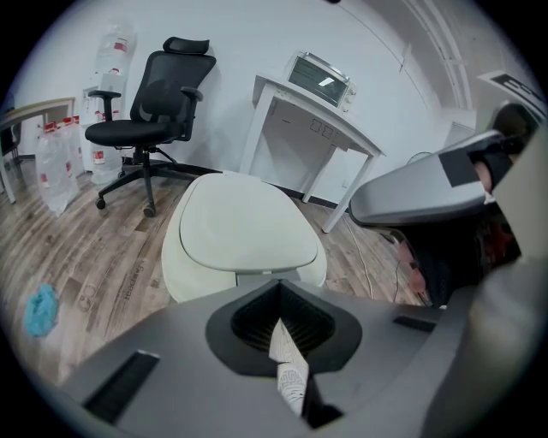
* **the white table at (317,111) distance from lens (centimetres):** 47.8
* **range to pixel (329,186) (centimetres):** 139.3
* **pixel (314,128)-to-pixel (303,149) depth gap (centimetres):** 39.3
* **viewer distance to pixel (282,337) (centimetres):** 37.4
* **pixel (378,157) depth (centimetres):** 67.0
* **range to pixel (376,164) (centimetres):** 130.6
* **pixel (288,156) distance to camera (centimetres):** 111.5
